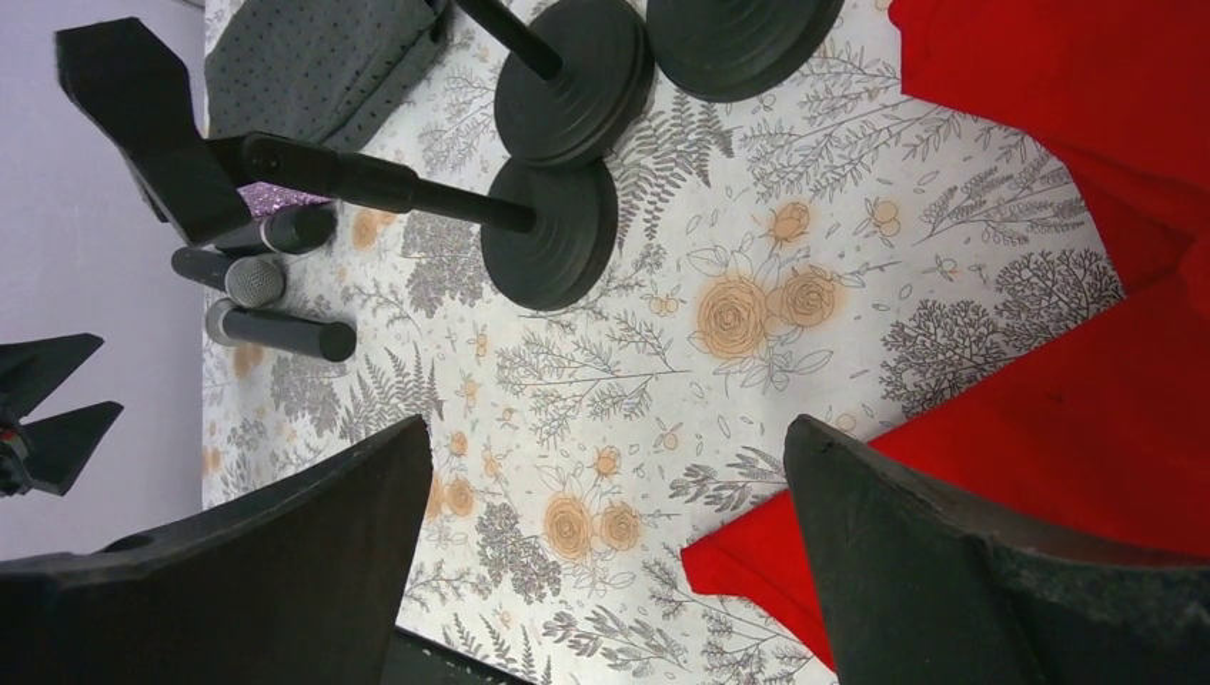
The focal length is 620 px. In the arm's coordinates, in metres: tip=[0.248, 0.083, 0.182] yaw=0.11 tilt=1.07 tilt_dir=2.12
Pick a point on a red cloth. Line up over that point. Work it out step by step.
Red cloth: at (1073, 438)
Spot straight below the gripper: (846, 399)
Error right in the picture: about 0.086 m
Error up in the picture: about -0.013 m
Picture right, in the arm's axes = (cos(yaw), sin(yaw)) = (cos(0.11), sin(0.11)) = (0.994, 0.110)
Picture up, in the arm's axes = (-sin(yaw), cos(yaw)) = (-0.110, 0.994)
Move = error right * picture right + error up * picture up = 0.086 * (0.994, 0.110) + (-0.013) * (-0.110, 0.994) = (0.087, -0.003) m
New position = tip + move = (0.248, 0.083) + (0.087, -0.003) = (0.335, 0.080) m
Distance to move = sqrt(0.087^2 + (-0.003)^2) = 0.087 m
Lined up before the move (within 0.02 m)? 0.087 >= 0.02, so no
